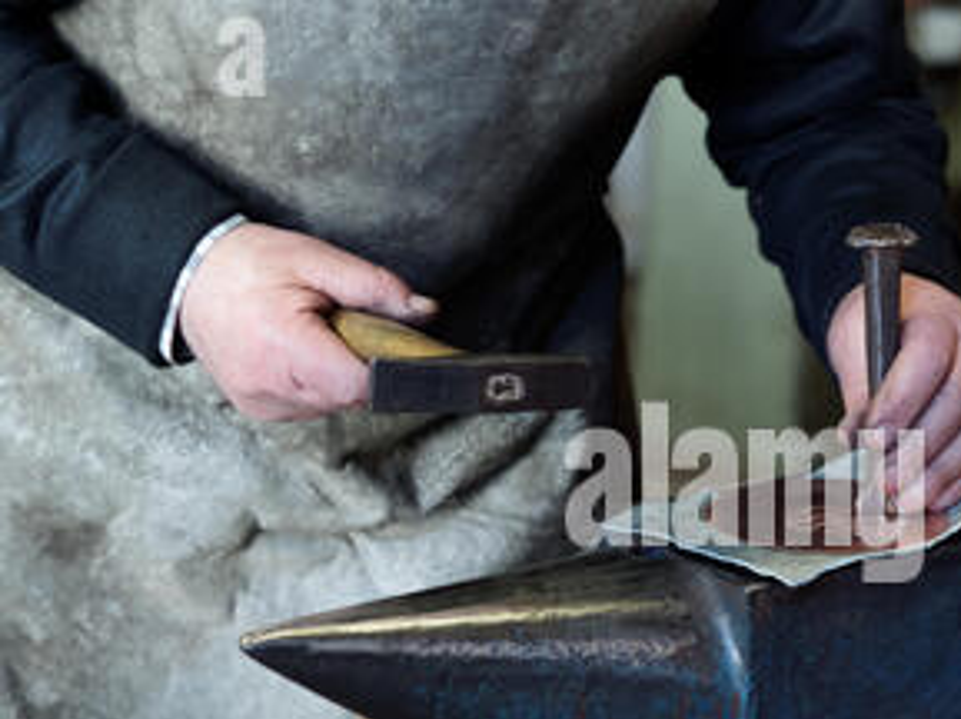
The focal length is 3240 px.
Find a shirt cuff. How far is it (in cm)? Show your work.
Pixel: (184, 284)
Edges: (161, 357), (237, 214)
Span in the image = √((237 - 161)² + (357 - 214)²) = 162 px
Real span ≈ 7.8 cm
Depth = focal length × real span / span in the image = 3240 × 7.8 / 162 = 156.0 cm
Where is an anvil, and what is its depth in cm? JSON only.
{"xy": [783, 654], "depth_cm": 153.2}
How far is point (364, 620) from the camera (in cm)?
151.4
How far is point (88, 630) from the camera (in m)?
1.73
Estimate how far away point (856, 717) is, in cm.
156.5
